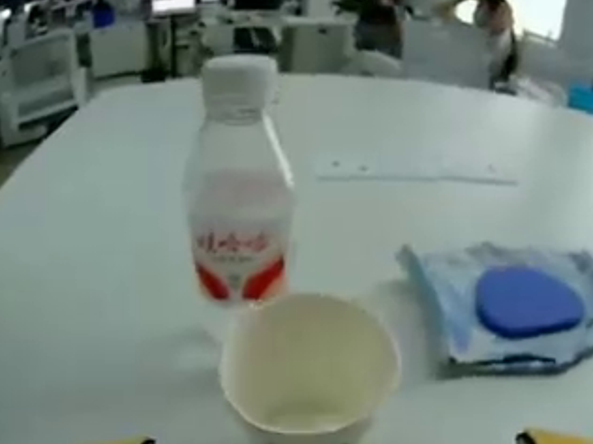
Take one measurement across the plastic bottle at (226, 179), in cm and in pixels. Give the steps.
Actual size ~ 4.8 cm
Edges: (184, 179), (291, 179)
Size in the image = 291 - 184 = 107 px
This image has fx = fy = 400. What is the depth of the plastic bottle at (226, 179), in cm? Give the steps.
Depth = focal length * actual size / size in the image = 400 * 4.8 / 107 = 17.9 cm
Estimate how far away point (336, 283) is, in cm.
31.1
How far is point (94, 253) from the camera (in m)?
0.319
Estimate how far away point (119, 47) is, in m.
3.476
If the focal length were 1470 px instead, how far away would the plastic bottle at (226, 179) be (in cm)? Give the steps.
Depth = focal length * actual size / size in the image = 1470 * 4.8 / 107 = 65.9 cm
